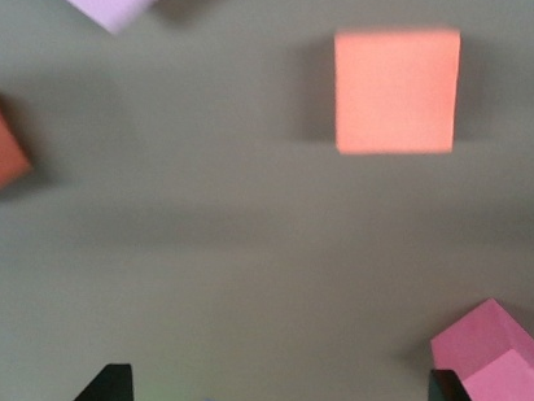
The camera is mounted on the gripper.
1. Is the straight-line distance between the gripper's fingertips and the orange block at (395, 75) at most 10 inches?
yes
2. The orange block at (395, 75) is the destination. Which way should the pinkish-red block at (503, 367) be pushed: left or right?
left
3. Is the pinkish-red block at (503, 367) down or up from the orange block at (395, 75) as it appears in the image?
down
